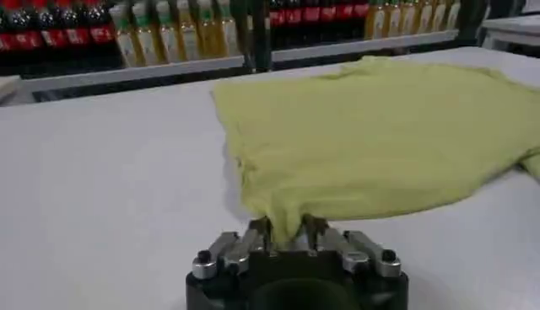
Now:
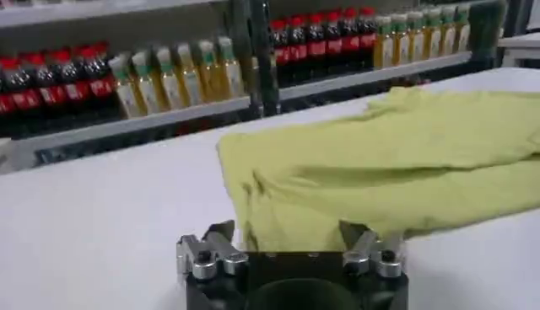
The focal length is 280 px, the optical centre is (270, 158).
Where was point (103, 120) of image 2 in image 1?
[103, 68]
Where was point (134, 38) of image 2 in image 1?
out of view
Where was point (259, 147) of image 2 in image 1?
[245, 97]
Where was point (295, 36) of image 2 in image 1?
[291, 0]
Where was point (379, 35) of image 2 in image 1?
[372, 6]
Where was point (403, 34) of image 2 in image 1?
[395, 7]
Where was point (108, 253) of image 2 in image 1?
[127, 159]
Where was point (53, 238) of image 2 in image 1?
[83, 149]
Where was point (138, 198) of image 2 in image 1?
[146, 127]
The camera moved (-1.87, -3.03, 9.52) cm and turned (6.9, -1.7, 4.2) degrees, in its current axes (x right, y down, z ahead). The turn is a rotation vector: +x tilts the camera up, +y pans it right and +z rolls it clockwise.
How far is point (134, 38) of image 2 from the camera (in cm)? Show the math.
Match in image 1: out of view, so can't triangulate
Estimated depth: about 112.6 cm
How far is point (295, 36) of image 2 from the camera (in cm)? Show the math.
Match in image 1: (291, 0)
Lens distortion: small
Corrected for the turn = (291, 0) rotated by (-6.9, 1.7, -4.2) degrees = (288, 40)
Parallax in x = 288 - 295 = -7 px, too small to triangulate
Estimated depth: about 101.9 cm
